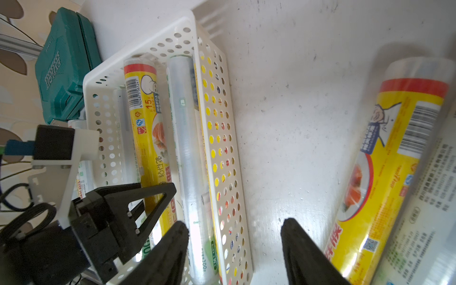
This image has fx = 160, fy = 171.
Q1. what depth is the white perforated basket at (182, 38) at
(in centimetres) Just the number.
A1. 19.8

Q2. Find: distance between gripper tips and the green-and-white plastic wrap roll at (203, 259). (in centimetres) Just the number.
A2. 17.1

Q3. left or right of the gripper, the white perforated basket?
A3. left

Q4. Should the arm shift up or down, in the image from its camera, to be aimed at the white perforated basket?
A4. up

